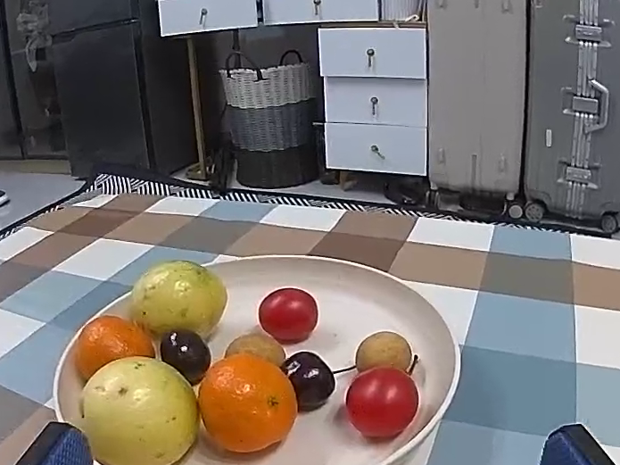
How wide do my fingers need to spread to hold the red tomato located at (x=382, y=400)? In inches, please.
1.2 in
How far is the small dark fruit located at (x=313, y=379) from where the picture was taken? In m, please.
Roughly 0.243 m from the viewpoint.
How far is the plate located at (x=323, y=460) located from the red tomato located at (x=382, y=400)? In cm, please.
Approximately 3.6 cm.
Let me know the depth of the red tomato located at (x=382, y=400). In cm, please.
Close to 22.2 cm.
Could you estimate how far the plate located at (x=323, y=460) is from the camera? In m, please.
The depth is 0.224 m.
